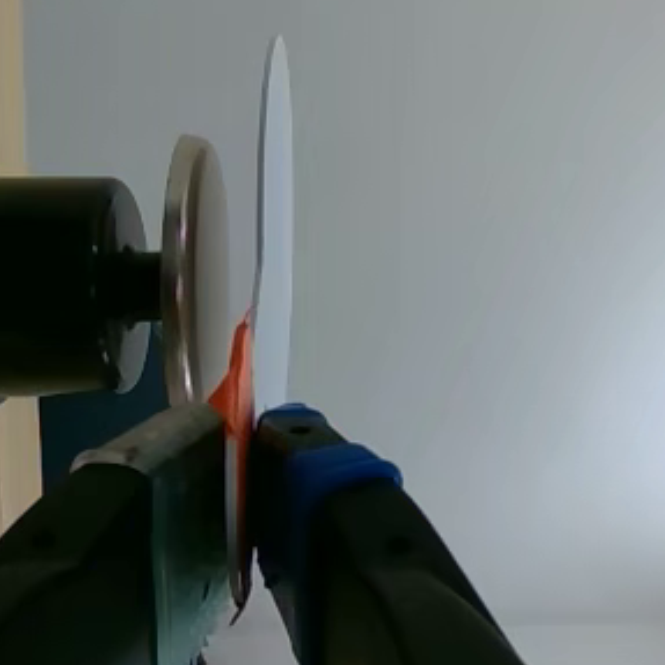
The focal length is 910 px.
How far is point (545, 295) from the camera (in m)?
1.416
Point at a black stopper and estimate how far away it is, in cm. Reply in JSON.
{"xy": [45, 269], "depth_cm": 14.0}
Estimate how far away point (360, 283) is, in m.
1.385
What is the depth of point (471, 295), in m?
1.413
